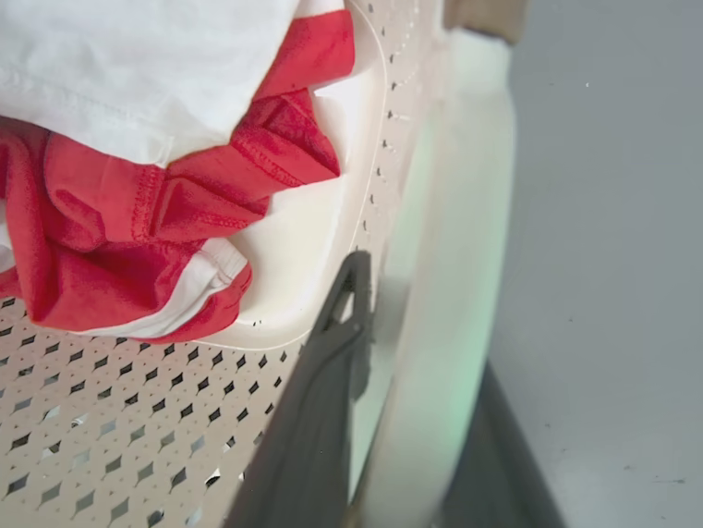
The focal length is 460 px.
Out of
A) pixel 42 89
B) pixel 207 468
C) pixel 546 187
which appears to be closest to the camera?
pixel 42 89

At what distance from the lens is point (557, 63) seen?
39.3cm

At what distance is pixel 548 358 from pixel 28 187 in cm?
45.2

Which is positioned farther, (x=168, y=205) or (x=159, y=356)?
(x=159, y=356)

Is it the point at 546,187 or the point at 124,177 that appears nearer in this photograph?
the point at 124,177

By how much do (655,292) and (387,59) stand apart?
38.7 centimetres

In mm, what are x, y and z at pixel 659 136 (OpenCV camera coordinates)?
(286, -118, 399)

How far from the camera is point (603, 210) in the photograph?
42.3 centimetres

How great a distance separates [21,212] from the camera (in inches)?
6.86

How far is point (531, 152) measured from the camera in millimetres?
415

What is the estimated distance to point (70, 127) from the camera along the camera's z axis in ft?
0.55

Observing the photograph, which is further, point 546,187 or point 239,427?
point 546,187

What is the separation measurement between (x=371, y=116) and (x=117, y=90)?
0.11 meters

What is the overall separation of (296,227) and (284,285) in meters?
0.03

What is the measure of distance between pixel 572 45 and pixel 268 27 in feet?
1.08

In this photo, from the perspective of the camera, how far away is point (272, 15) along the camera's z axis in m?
0.17

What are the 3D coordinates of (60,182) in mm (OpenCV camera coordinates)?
(-108, -30, 174)

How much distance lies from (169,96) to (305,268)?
10.8 centimetres

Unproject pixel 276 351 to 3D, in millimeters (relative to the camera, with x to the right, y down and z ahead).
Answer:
(-41, 48, 257)

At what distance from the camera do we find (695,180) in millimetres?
405

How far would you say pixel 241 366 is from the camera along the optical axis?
249mm

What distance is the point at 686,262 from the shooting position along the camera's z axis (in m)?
0.42

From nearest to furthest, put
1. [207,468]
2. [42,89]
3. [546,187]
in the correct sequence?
[42,89] → [207,468] → [546,187]
